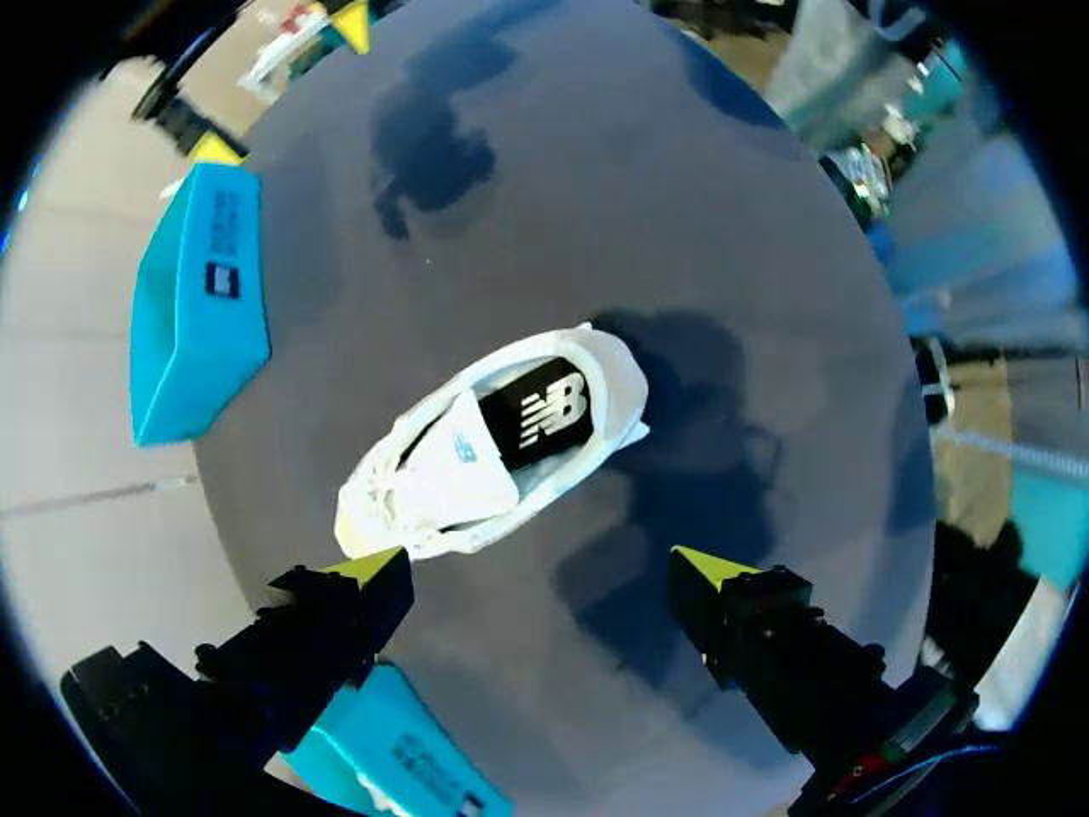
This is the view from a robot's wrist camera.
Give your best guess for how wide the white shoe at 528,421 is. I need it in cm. 8.8
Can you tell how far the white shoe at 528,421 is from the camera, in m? 0.242
